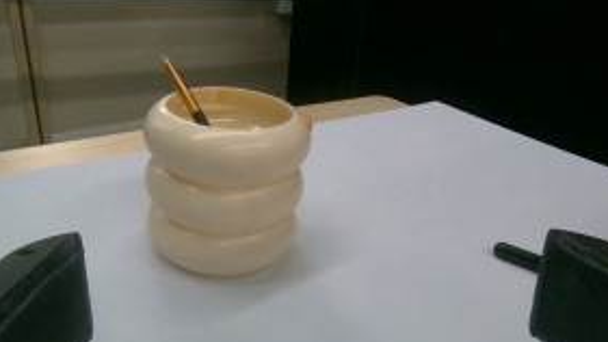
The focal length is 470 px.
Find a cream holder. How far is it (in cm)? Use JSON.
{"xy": [226, 182], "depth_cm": 26.3}
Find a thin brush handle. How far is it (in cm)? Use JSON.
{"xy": [184, 89], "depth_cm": 29.6}
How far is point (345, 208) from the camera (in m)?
0.397
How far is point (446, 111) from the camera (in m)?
0.657
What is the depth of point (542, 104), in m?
0.987
